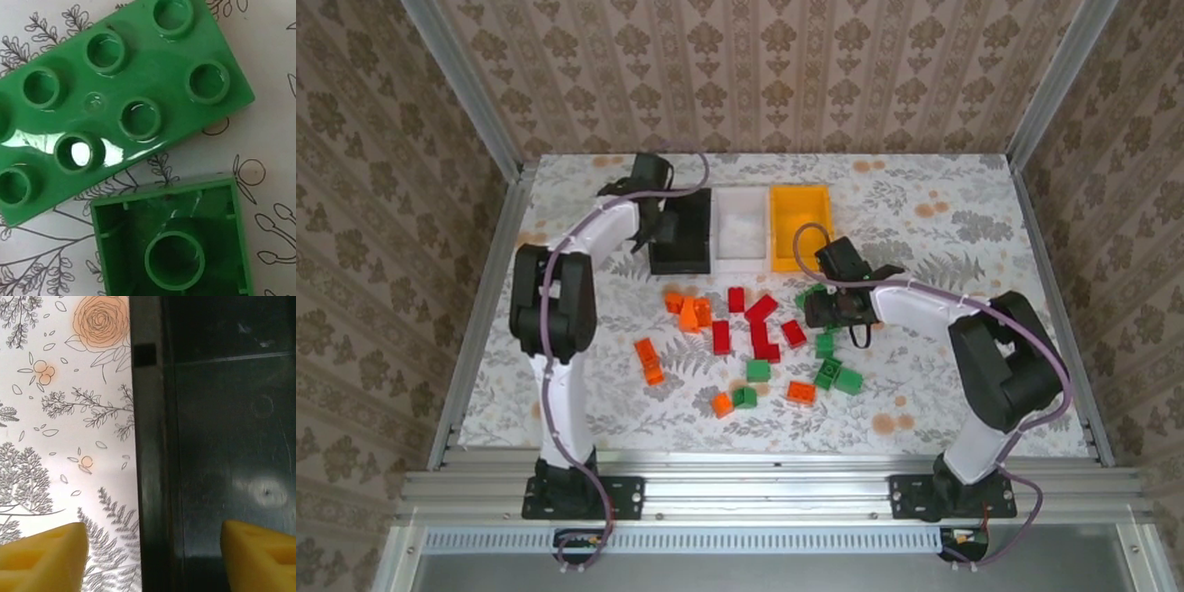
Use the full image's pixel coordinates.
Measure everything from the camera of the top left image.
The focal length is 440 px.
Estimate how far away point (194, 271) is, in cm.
9.7
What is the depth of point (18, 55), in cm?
11.7
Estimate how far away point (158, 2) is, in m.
0.09
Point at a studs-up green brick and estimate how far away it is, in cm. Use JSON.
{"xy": [104, 98], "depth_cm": 9.5}
